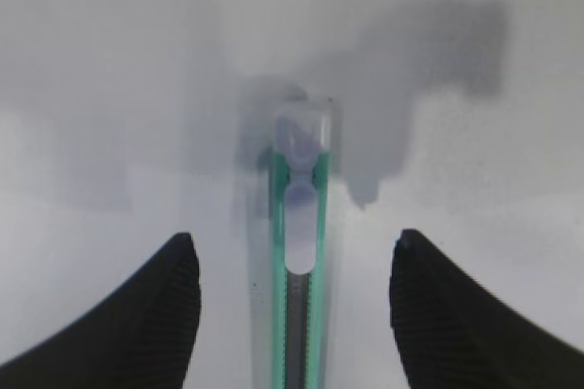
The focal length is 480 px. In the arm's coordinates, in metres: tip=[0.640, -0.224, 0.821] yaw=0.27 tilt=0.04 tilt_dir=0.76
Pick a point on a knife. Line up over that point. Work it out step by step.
Knife: pixel (298, 251)
Where the gripper would land: (290, 218)
Offset right in the picture ≈ 0.001 m
Offset up in the picture ≈ -0.010 m
Picture right, in the arm's axes = (cos(yaw), sin(yaw)) = (cos(0.27), sin(0.27)) = (0.964, 0.267)
Picture up, in the arm's axes = (-sin(yaw), cos(yaw)) = (-0.267, 0.964)
Move = offset right × picture right + offset up × picture up = 0.001 × (0.964, 0.267) + (-0.010) × (-0.267, 0.964) = (0.004, -0.009) m
Target = tip + move = (0.640, -0.224) + (0.004, -0.009) = (0.644, -0.233) m
Distance to move = √(0.004² + (-0.009)²) = 0.010 m
Already lined up (within 0.02 m)? 0.010 < 0.02, so yes
